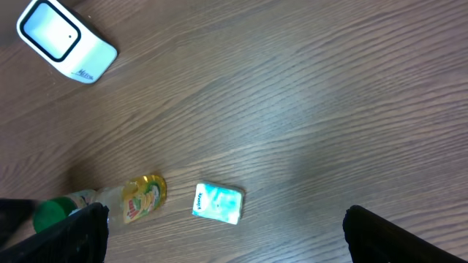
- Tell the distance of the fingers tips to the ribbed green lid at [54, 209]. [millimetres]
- ~395 mm
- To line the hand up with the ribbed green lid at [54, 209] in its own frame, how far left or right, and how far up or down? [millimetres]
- left 277 mm / down 192 mm
